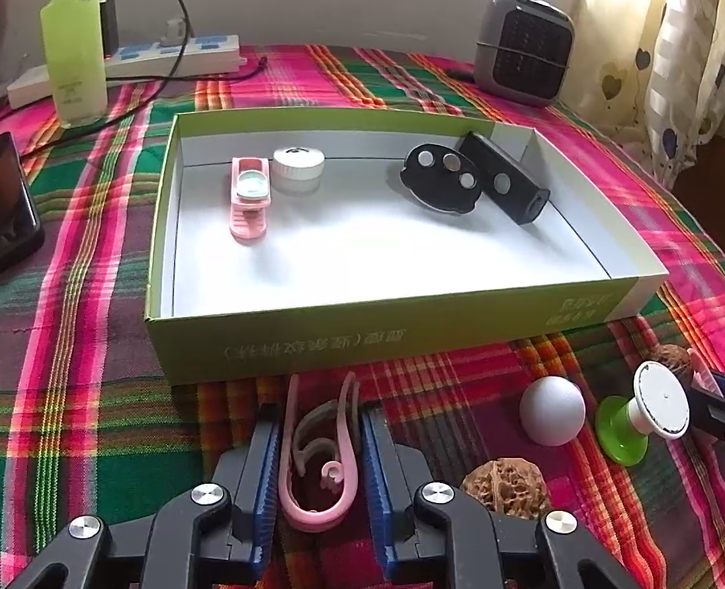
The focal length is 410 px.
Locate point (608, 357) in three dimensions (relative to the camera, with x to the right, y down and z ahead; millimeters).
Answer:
(122, 29, 174)

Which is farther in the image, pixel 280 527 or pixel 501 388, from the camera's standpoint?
pixel 501 388

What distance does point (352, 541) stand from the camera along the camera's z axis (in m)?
0.10

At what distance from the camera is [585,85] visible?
610 mm

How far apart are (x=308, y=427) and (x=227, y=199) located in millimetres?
131

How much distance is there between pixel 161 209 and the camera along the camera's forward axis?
13.8cm

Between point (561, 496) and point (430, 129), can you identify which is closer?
point (561, 496)

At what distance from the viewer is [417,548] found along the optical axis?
6.6 centimetres

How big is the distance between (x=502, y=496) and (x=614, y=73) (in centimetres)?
78.3

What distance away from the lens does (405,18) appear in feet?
1.73

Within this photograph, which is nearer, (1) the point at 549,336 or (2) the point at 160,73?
(1) the point at 549,336

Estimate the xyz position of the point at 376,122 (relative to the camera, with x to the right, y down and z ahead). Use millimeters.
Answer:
(10, -103, 229)

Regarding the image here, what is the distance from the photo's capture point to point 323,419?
0.12m

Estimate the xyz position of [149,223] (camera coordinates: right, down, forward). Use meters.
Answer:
(-0.103, -0.036, 0.179)

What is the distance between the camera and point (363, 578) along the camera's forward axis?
0.322 ft

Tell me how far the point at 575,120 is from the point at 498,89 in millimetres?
127

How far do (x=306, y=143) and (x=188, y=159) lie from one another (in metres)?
0.07

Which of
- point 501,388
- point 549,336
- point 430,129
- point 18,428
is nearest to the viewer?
point 18,428

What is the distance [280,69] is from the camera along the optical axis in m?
0.37

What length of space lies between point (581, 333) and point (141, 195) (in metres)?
0.24

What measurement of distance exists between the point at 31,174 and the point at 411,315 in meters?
0.26

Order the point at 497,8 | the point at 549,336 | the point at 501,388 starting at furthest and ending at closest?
the point at 497,8 → the point at 549,336 → the point at 501,388

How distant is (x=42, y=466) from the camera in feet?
0.31
